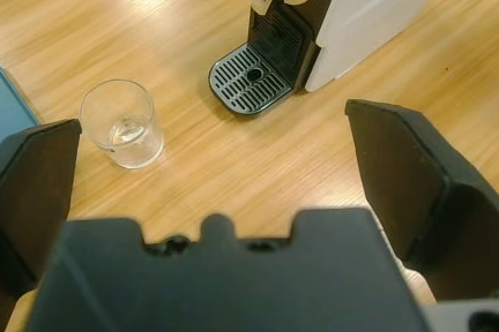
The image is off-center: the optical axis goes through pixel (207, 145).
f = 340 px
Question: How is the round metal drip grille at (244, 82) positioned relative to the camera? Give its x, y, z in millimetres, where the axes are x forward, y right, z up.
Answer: [403, 43, 74]

